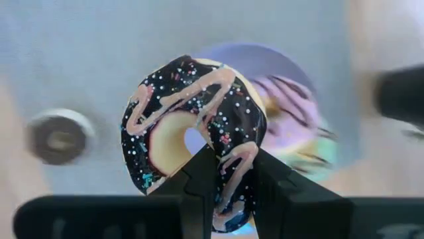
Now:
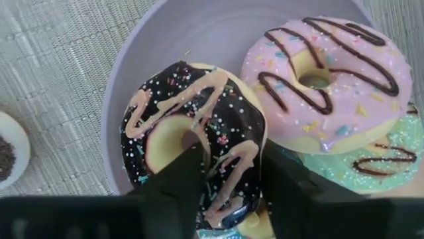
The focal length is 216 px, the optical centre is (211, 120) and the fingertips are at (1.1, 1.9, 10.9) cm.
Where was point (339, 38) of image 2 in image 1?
[286, 91]
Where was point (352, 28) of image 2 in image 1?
[294, 87]
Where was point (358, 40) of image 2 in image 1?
[295, 94]
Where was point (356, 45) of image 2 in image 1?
[293, 97]
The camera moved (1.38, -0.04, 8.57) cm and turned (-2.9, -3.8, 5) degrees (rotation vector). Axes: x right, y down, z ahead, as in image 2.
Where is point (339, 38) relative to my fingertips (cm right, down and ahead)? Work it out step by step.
Match in image 1: (286, 91)
Lens distortion: small
With the camera's turn undone = (286, 91) rotated by (2.9, 3.8, -5) degrees = (300, 72)
Parallax in x = 300 - 339 = -39 px
Pixels from centre = 300 - 211 = 89 px
Depth = (focal length * move right - pixels from centre * move ahead) / parallax = (216 * 1.38 - 89 * 8.57) / (-39) = (298.08 - 762.73) / (-39) = -464.65 / (-39) = 11.9 cm
Right of the camera = (x - centre x) * depth / focal length = (339 - 211) * 11.9 / 216 = 7.1 cm
Down from the camera = (y - centre y) * depth / focal length = (38 - 120) * 11.9 / 216 = -4.5 cm
Offset = (right, down, depth) - fingertips = (7.1, -4.5, 11.9) - (1.1, 1.9, 10.9) = (6.0, -6.4, 1.0) cm
Between the fingers? no
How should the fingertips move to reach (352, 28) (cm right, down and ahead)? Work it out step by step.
Match in image 1: (294, 87)
Lens distortion: small
With the camera's turn undone = (294, 87) rotated by (2.9, 3.8, -5) degrees = (308, 67)
Parallax in x = 308 - 352 = -44 px
Pixels from centre = 308 - 211 = 97 px
Depth = (focal length * move right - pixels from centre * move ahead) / parallax = (216 * 1.38 - 97 * 8.57) / (-44) = (298.08 - 831.29) / (-44) = -533.21 / (-44) = 12.1 cm
Right of the camera = (x - centre x) * depth / focal length = (352 - 211) * 12.1 / 216 = 7.9 cm
Down from the camera = (y - centre y) * depth / focal length = (28 - 120) * 12.1 / 216 = -5.2 cm
Offset = (right, down, depth) - fingertips = (7.9, -5.2, 12.1) - (1.1, 1.9, 10.9) = (6.8, -7.1, 1.2) cm
Between the fingers? no
